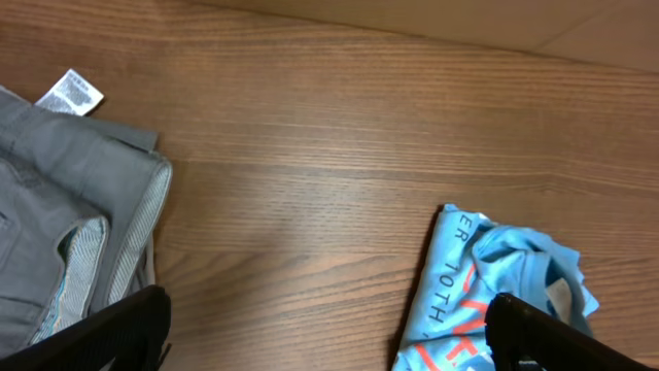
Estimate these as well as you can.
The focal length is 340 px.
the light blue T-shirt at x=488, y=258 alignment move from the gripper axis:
164 millimeters to the right / 146 millimeters down
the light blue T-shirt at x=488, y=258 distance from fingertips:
301 millimeters
